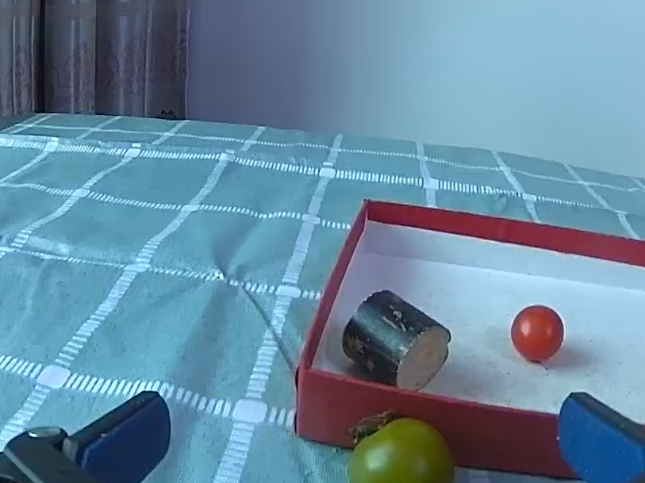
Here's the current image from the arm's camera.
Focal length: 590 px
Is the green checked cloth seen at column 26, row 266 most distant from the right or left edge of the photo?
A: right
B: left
A: right
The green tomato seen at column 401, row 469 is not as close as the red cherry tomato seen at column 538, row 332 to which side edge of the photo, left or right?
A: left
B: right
B: right
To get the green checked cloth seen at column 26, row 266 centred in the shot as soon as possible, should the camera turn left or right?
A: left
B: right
A: left
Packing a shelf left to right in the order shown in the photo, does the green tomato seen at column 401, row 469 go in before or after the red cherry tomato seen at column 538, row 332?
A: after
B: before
B: before
